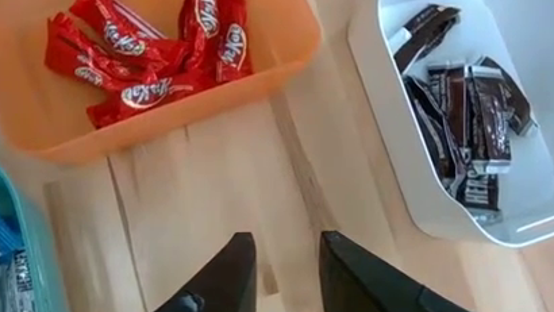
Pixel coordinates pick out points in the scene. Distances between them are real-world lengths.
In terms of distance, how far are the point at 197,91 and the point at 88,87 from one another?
0.267ft

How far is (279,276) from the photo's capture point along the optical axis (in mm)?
289

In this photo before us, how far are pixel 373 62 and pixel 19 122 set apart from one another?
223mm

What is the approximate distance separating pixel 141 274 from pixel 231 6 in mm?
188

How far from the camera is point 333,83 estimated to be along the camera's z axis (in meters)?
0.328

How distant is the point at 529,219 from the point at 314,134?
0.149m

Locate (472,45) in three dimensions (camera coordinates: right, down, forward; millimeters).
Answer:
(150, -85, 350)

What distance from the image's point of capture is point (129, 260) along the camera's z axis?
27.5cm

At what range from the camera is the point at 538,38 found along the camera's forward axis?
0.329 meters

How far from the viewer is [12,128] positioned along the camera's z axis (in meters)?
0.229

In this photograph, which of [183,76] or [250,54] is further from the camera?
[250,54]

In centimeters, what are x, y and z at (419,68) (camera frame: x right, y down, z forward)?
(10.6, -6.5, 33.6)

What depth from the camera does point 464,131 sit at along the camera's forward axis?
0.309 meters

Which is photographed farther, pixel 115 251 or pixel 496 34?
pixel 496 34

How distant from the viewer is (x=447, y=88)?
0.318 metres

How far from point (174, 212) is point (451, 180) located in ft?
0.597

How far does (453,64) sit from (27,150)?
0.282m

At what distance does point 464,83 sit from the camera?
1.031 ft

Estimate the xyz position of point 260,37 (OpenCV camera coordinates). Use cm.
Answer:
(-1.3, -8.4, 31.8)

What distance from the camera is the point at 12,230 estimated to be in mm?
243

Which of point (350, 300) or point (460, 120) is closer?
point (350, 300)

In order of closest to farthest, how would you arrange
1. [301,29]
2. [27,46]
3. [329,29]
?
1. [301,29]
2. [27,46]
3. [329,29]

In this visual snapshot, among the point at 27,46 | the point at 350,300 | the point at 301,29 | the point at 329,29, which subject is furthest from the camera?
the point at 329,29
